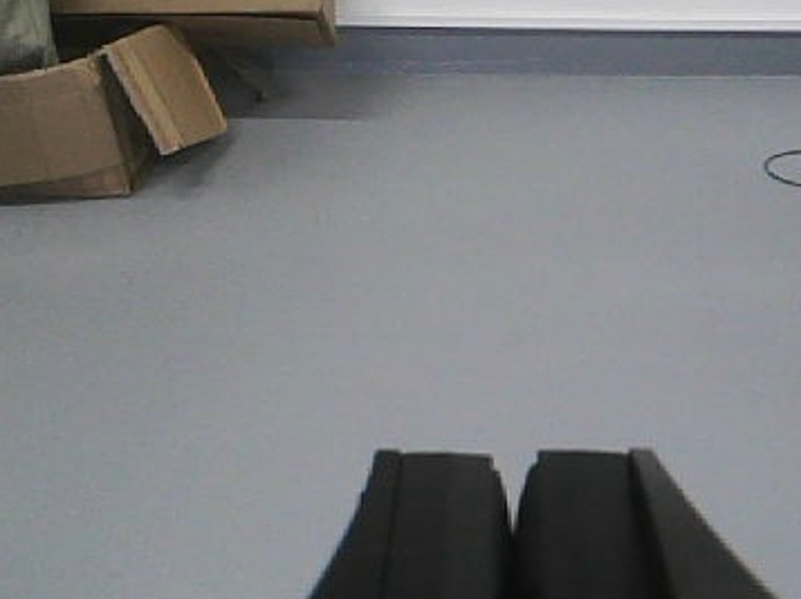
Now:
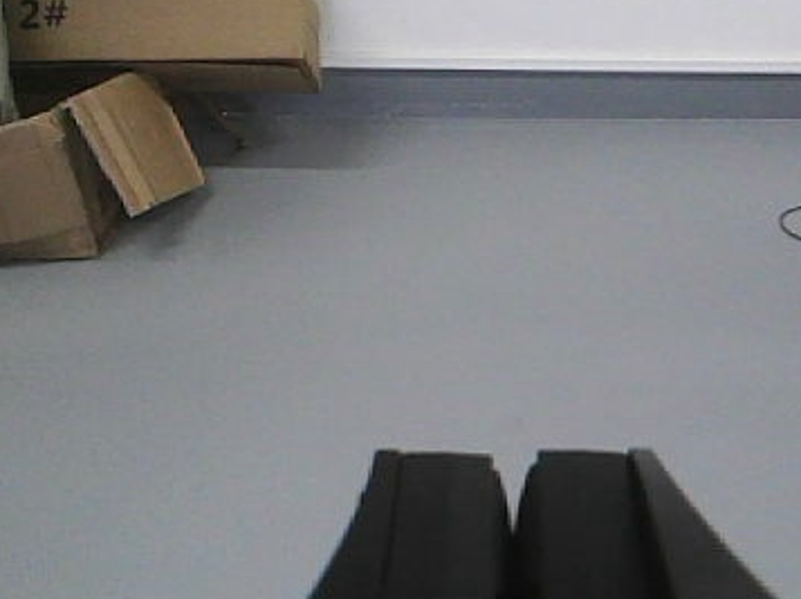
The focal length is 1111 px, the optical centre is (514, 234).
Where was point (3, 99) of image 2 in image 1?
[45, 45]
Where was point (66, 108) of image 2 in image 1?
[102, 55]
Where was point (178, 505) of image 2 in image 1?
[214, 404]
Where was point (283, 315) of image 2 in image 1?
[304, 245]
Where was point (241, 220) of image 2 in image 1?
[262, 164]
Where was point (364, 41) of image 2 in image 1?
[376, 0]
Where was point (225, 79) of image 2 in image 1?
[247, 32]
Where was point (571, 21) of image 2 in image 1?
out of view
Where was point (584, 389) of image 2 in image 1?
[582, 309]
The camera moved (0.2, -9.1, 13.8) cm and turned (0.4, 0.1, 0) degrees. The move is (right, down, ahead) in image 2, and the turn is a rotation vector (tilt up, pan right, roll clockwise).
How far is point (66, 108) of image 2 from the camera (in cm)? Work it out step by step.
Match in image 1: (102, 55)
Lens distortion: small
Corrected for the turn = (102, 55) rotated by (-0.4, -0.1, 0) degrees = (100, 63)
Parallax in y = 63 - 108 = -45 px
Pixels from centre = 63 - 234 = -171 px
Depth = (focal length × move down - pixels from centre × move ahead) / parallax = (1111 × (-9.1) - (-171) × 13.8) / (-45) = (-10110.1 - (-2359.8)) / (-45) = -7750.3 / (-45) = 172.2 cm
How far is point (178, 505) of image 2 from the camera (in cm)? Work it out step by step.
Match in image 1: (214, 404)
Lens distortion: small
Corrected for the turn = (214, 404) rotated by (-0.4, -0.1, 0) degrees = (212, 412)
Parallax in y = 412 - 505 = -93 px
Pixels from centre = 412 - 234 = 178 px
Depth = (focal length × move down - pixels from centre × move ahead) / parallax = (1111 × (-9.1) - 178 × 13.8) / (-93) = (-10110.1 - 2456.4) / (-93) = -12566.5 / (-93) = 135.1 cm
